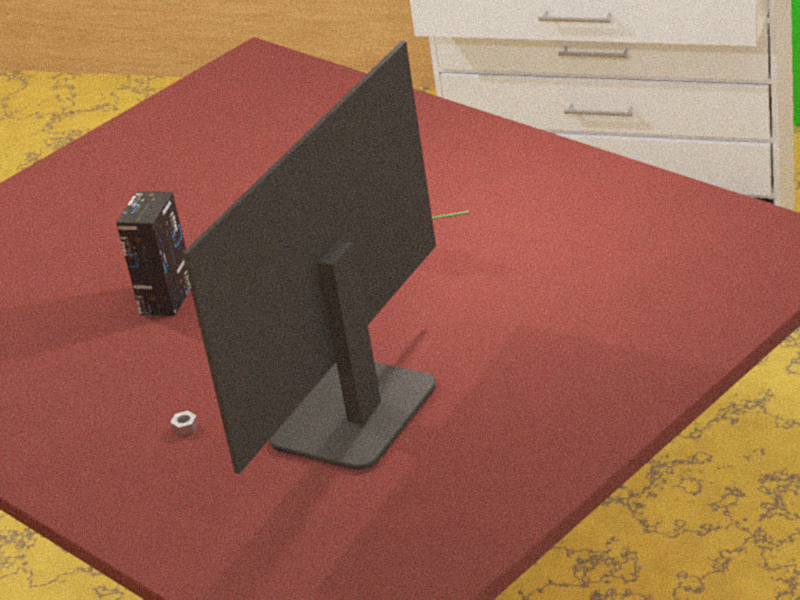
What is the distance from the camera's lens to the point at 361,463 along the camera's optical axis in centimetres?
256.3

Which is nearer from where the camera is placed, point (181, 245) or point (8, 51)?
point (181, 245)

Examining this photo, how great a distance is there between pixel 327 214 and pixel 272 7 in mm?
2951

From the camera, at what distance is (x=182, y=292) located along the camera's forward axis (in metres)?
2.962

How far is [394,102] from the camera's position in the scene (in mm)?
2607

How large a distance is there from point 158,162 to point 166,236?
0.484 m

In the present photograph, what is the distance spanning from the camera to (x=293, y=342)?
247.9cm

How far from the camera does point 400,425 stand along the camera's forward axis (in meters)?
2.620

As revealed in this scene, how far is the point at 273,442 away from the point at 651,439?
0.523m

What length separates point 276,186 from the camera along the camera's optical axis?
2374 mm

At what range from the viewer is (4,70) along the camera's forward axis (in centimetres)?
579.2

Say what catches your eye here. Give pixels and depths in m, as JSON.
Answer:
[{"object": "box", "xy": [154, 252], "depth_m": 2.873}, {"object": "nut", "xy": [184, 423], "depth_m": 2.679}]

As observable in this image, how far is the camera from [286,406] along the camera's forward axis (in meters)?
2.492

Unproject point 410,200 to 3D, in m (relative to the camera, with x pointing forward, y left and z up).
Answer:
(2.700, -0.015, 0.143)

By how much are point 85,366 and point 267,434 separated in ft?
1.659

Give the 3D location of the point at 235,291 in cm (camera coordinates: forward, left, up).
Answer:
(233.3, 20.4, 1.1)

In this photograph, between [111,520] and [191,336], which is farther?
[191,336]

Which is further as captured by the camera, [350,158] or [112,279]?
[112,279]
